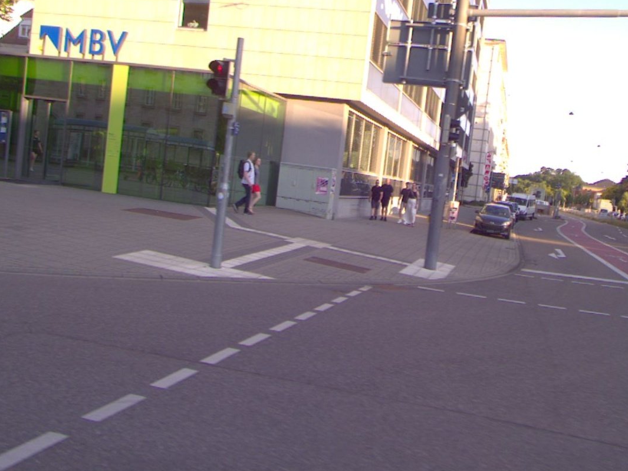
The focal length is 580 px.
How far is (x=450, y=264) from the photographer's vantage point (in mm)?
14374

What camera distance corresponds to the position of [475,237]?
24.4 m

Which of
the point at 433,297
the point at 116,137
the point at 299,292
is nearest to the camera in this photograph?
the point at 299,292

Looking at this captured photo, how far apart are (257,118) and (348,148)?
3685mm

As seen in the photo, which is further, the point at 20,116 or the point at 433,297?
the point at 20,116

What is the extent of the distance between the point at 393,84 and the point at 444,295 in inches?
211

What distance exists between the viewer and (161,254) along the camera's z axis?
10.2 m

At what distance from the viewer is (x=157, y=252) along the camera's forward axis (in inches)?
409

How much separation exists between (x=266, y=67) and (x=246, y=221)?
765 cm

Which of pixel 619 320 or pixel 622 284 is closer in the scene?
pixel 619 320

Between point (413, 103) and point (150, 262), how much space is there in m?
23.8

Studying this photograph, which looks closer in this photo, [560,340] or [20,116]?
[560,340]

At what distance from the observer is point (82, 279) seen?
8.09 meters

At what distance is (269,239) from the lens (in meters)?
13.5

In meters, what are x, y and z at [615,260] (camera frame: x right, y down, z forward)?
(12.13, 0.98, 22.15)

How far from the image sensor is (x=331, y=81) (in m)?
20.6

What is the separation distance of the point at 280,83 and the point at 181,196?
5.45m

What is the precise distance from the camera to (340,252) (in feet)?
43.9

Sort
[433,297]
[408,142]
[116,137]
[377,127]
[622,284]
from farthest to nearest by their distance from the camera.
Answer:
1. [408,142]
2. [377,127]
3. [116,137]
4. [622,284]
5. [433,297]

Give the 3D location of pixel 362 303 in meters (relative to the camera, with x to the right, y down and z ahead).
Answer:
(0.72, 0.96, 8.50)

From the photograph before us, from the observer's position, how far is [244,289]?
864 centimetres

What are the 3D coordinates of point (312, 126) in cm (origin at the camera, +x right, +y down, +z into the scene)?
(-3, -384, 2129)

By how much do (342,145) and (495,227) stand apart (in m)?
9.32
